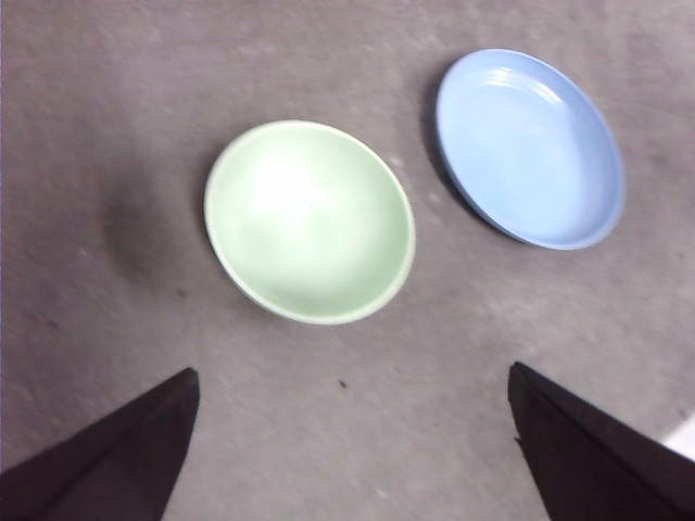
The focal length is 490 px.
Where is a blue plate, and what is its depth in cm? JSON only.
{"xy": [531, 148], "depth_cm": 47.7}
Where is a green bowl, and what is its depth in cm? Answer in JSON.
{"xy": [310, 223], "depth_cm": 36.4}
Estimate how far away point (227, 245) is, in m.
0.313
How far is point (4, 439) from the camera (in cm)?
26.7
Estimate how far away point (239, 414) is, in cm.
31.3
